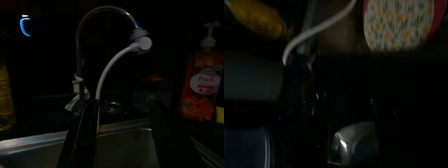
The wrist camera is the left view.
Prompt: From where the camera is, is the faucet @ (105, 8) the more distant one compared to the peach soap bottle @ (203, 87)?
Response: No

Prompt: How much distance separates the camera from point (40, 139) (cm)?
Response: 34.0

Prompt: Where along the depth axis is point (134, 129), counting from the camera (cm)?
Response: 40.2

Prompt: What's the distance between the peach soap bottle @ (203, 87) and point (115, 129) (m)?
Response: 0.273

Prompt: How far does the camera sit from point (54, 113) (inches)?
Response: 16.3

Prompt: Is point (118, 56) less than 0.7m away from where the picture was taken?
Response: Yes

